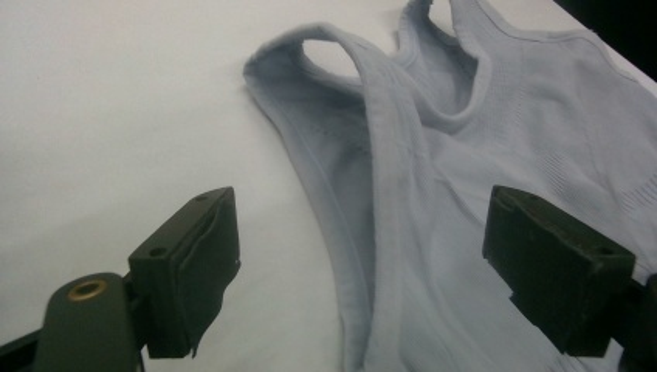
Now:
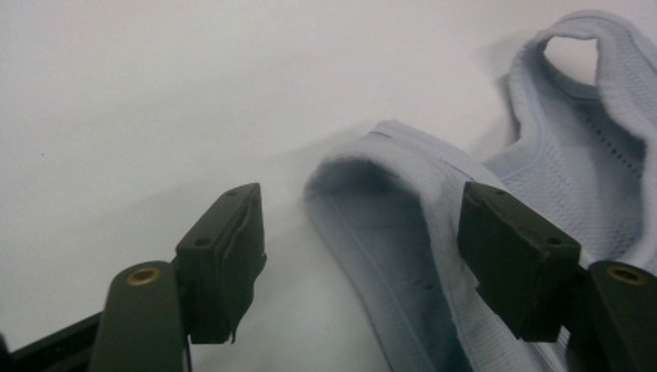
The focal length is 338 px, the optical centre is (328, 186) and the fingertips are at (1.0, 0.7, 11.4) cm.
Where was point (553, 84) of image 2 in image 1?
[435, 37]
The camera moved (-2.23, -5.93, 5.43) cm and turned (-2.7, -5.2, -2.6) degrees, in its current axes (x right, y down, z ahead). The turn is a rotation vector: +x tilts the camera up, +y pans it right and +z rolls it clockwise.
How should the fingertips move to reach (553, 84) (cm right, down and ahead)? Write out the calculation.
Match in image 1: (435, 37)
Lens distortion: small
Corrected for the turn = (435, 37) rotated by (2.7, 5.2, 2.6) degrees = (480, 18)
Parallax in x = 480 - 553 = -73 px
Pixels from centre = 480 - 328 = 152 px
Depth = (focal length × move right - pixels from centre × move ahead) / parallax = (338 × (-2.23) - 152 × 5.43) / (-73) = (-753.74 - 825.36) / (-73) = -1579.1 / (-73) = 21.6 cm
Right of the camera ≈ 14.6 cm
Down from the camera ≈ -6.6 cm
From the fingertips = (right, down, depth) - fingertips = (14.6, -6.6, 21.6) - (1.0, 0.7, 11.4) = (13.6, -7.3, 10.2) cm
Would the fingertips close on that exact spot? no
